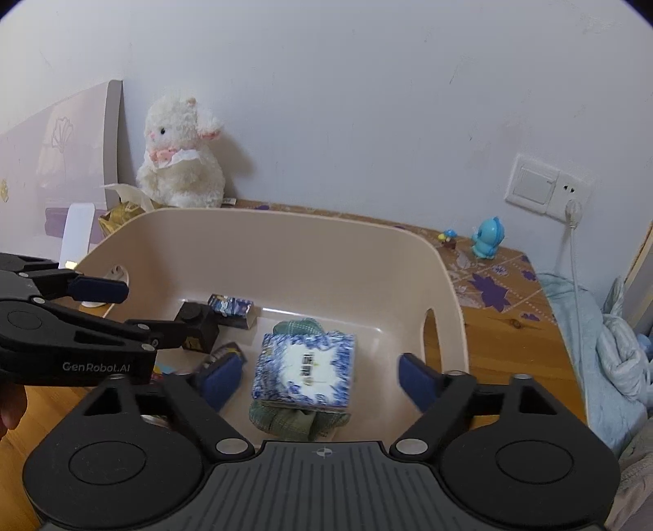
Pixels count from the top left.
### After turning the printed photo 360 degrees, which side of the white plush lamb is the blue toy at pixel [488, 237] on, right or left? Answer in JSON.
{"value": "right"}

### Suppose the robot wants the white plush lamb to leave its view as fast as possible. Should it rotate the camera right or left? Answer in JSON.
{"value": "right"}

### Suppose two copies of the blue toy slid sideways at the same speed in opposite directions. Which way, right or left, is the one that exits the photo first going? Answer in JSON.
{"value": "right"}

